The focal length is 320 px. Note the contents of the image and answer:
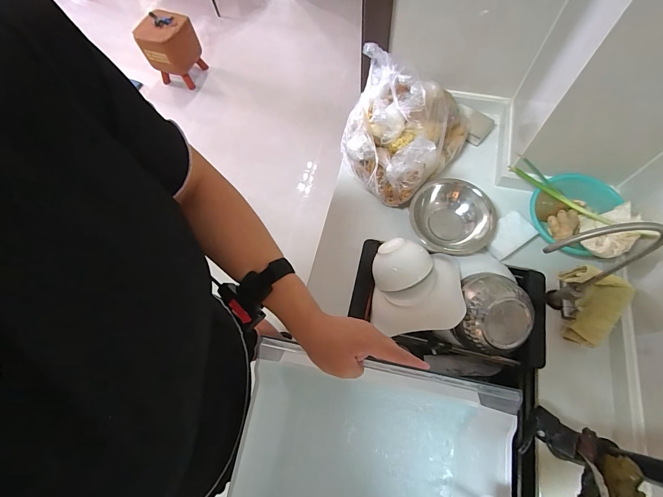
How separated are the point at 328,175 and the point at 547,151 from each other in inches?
51.56

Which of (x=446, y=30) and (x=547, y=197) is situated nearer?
(x=547, y=197)

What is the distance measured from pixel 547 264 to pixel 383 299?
14.09 inches

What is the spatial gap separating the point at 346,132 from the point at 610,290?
0.619 m

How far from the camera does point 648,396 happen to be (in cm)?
50.6

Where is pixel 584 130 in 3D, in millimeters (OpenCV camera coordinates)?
(462, -215, 568)

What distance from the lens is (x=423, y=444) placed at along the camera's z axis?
539 millimetres

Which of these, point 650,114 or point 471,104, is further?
point 471,104

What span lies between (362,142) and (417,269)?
294mm

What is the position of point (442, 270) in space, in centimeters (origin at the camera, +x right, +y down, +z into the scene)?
(21.1, 4.2, 60.4)

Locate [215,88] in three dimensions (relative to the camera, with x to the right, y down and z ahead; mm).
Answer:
(-746, -1033, 2098)

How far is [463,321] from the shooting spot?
0.575 meters

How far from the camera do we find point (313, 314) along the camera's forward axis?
0.414 m

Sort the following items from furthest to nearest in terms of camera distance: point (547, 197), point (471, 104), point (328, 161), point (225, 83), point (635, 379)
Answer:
point (225, 83), point (328, 161), point (471, 104), point (547, 197), point (635, 379)

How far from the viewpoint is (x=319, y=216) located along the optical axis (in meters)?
1.765

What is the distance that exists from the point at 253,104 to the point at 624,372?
86.55 inches

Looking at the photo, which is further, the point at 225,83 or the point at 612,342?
the point at 225,83

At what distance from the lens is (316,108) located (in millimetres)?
2112

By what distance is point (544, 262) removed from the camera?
25.92 inches

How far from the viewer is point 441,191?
689 mm

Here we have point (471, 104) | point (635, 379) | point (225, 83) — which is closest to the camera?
point (635, 379)

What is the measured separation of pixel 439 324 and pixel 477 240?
197 mm

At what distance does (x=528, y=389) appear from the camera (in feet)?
1.919
